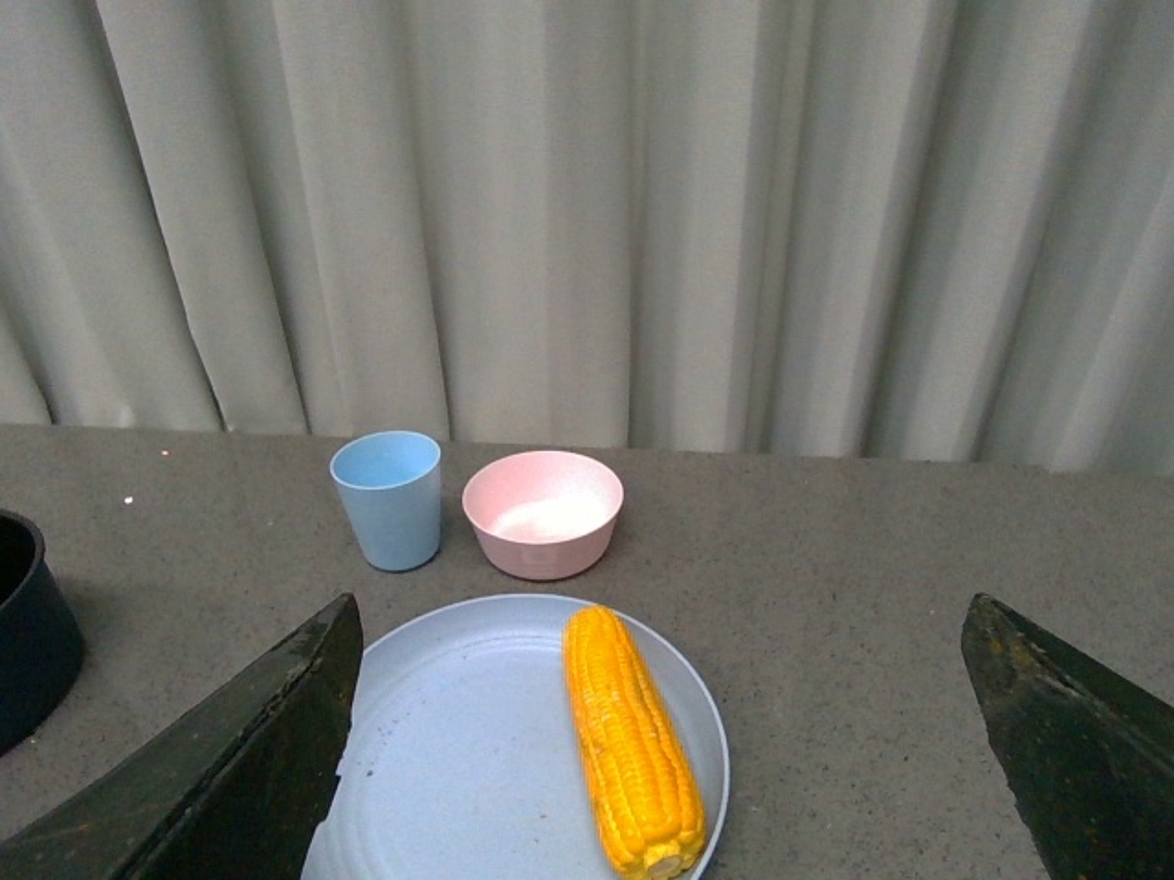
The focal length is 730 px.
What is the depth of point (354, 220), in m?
0.583
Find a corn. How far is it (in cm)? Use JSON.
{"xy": [642, 787], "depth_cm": 33.1}
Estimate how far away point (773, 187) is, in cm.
59.3
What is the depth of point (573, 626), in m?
0.431
